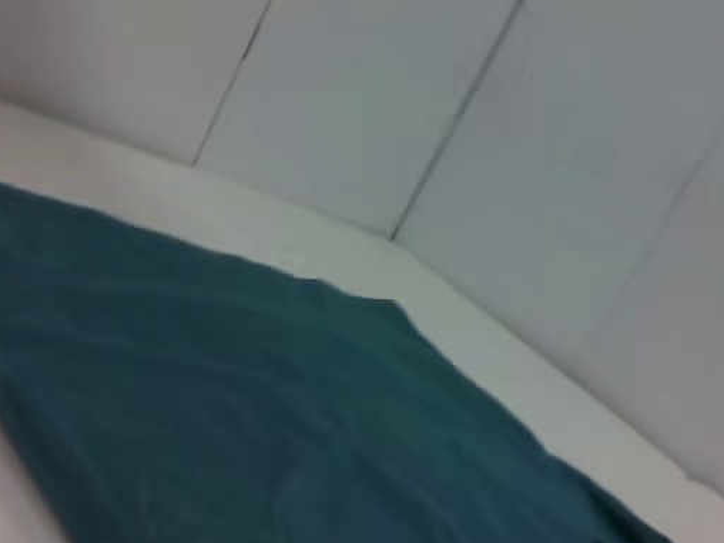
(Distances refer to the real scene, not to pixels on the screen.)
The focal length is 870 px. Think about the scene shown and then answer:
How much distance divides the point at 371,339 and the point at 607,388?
44.0 cm

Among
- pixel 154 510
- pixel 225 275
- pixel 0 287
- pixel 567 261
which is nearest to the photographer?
pixel 154 510

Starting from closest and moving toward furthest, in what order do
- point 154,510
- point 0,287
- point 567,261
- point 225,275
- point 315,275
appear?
point 154,510 → point 0,287 → point 225,275 → point 315,275 → point 567,261

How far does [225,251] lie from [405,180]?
560 mm

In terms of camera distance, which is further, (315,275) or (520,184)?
(520,184)

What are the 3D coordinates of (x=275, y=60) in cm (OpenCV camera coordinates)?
(-11.2, -27.5, 112.6)

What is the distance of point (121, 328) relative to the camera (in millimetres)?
543

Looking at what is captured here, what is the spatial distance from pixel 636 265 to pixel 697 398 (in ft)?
0.596

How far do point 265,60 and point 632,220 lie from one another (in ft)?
1.681

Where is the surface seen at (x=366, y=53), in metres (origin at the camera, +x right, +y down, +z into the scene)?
(0.007, -0.303, 1.200)

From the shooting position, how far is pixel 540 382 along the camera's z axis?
1005 millimetres

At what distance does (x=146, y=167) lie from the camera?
3.305ft

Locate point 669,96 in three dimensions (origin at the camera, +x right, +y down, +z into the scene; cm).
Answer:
(39.0, -22.3, 111.2)

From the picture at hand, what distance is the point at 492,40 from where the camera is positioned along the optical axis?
1.312 m

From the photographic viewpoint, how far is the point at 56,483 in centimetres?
36.2

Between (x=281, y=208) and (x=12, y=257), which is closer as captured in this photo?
(x=12, y=257)

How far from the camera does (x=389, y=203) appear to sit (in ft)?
4.458

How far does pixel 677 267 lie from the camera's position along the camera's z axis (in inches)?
41.73

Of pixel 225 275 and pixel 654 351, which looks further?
pixel 654 351

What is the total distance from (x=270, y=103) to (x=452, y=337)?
1.341 feet

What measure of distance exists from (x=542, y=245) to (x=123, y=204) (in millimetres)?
613

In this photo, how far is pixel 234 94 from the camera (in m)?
1.117

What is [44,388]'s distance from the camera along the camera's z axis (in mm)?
429
